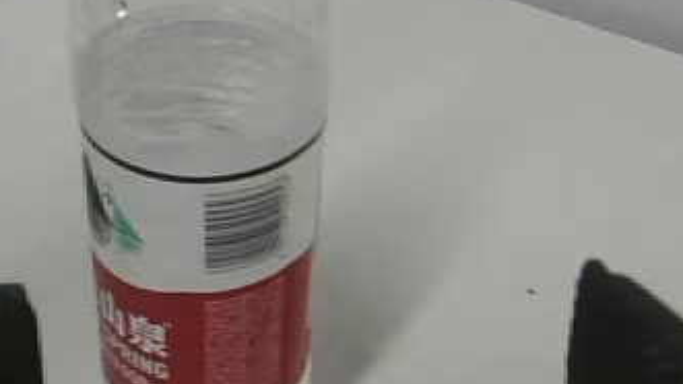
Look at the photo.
1. pointing line of jaws within 5 centimetres of the bottle
A) No B) Yes
B
2. Is the bottle still farther away than 18 centimetres along the line the tool tip is pointing?
A) No B) Yes
A
